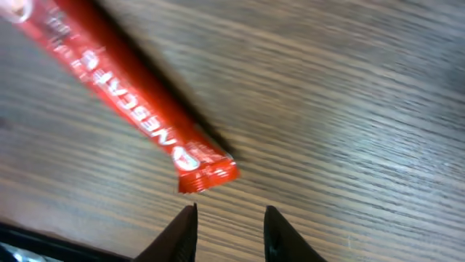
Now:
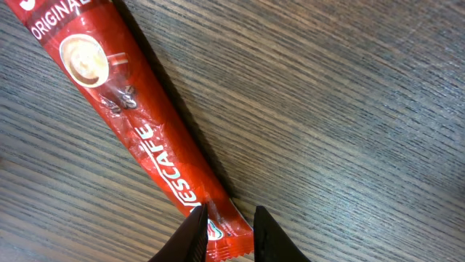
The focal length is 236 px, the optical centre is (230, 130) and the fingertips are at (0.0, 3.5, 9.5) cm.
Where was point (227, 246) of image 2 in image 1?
[205, 175]
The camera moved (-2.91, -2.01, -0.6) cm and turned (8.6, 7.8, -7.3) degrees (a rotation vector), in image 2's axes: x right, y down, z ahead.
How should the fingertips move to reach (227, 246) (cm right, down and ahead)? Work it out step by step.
Same point in image 1: (205, 175)
Lens distortion: small
Without the rotation = (205, 175) rotated by (-8.6, -7.8, 7.3) degrees = (162, 209)
Shift in x = 162 - 227 = -65 px
Pixels from centre = 162 - 230 = -68 px
Depth = (focal length * move right - pixels from centre * move ahead) / shift = (236 * (-2.91) - (-68) * (-0.6)) / (-65) = (-686.76 - 40.8) / (-65) = -727.56 / (-65) = 11.2 cm
Right of the camera = (x - centre x) * depth / focal length = (227 - 230) * 11.2 / 236 = -0.1 cm
Down from the camera = (y - centre y) * depth / focal length = (246 - 130) * 11.2 / 236 = 5.5 cm
From the fingertips = (right, down, depth) - fingertips = (-0.1, 5.5, 11.2) - (0.0, 3.5, 9.5) = (-0.1, 2.0, 1.7) cm
Between the fingers? no
